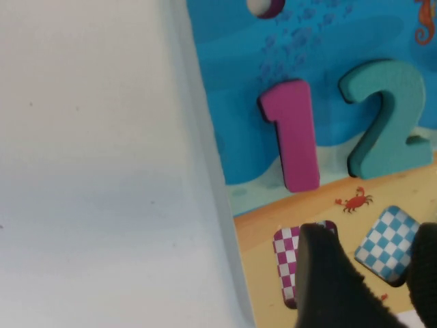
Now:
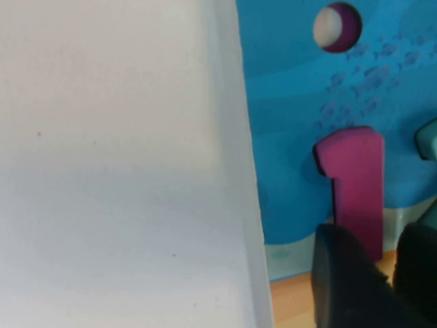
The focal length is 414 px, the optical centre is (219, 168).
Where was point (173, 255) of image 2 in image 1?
[150, 202]
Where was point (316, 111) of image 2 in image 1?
[256, 68]
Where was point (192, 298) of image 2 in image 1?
[170, 239]
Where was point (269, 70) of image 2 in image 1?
[214, 36]
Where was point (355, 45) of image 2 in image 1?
[282, 11]
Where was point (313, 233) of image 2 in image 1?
[264, 172]
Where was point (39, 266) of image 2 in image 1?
[37, 220]
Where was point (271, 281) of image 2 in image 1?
[234, 217]
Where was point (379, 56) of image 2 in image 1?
[302, 19]
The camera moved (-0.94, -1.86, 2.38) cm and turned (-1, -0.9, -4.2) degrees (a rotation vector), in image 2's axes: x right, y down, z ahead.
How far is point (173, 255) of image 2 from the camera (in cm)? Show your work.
Same point in image 1: (150, 202)
Lens distortion: small
Corrected for the turn = (150, 202) rotated by (1, 0.9, 4.2) degrees = (155, 190)
Disparity in y = 190 - 255 = -65 px
Pixels from centre = 190 - 168 = 22 px
Depth = (focal length · move down - pixels from centre · move ahead) / disparity = (414 · (-1.86) - 22 · 2.38) / (-65) = (-770.04 - 52.36) / (-65) = -822.4 / (-65) = 12.7 cm
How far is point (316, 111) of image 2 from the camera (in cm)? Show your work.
Same point in image 1: (256, 68)
Lens distortion: small
Corrected for the turn = (256, 68) rotated by (1, 0.9, 4.2) degrees = (270, 63)
Disparity in y = 63 - 111 = -48 px
Pixels from centre = 63 - 168 = -105 px
Depth = (focal length · move down - pixels from centre · move ahead) / disparity = (414 · (-1.86) - (-105) · 2.38) / (-48) = (-770.04 - (-249.9)) / (-48) = -520.14 / (-48) = 10.8 cm
